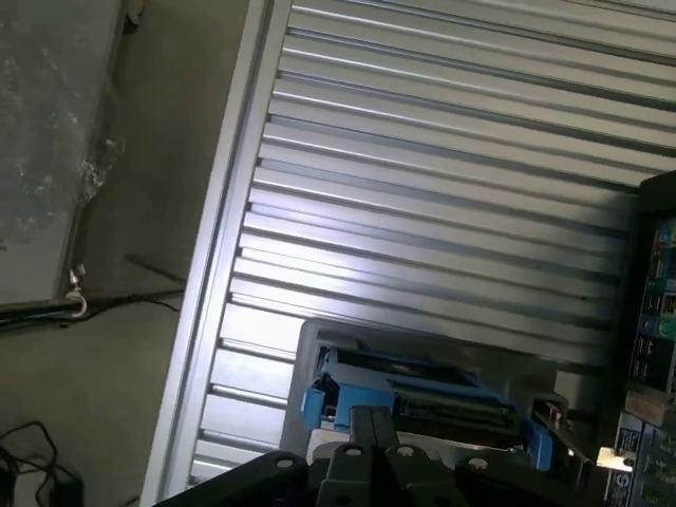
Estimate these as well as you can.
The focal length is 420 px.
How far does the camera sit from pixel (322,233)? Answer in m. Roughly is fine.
~0.36 metres
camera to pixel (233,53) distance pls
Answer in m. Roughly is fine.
~1.24 metres
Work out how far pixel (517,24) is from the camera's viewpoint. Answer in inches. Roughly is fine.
~14 inches
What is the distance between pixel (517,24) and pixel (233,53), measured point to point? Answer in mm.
~1074 millimetres
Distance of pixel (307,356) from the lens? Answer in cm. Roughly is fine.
~34 centimetres
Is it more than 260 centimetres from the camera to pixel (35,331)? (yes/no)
no
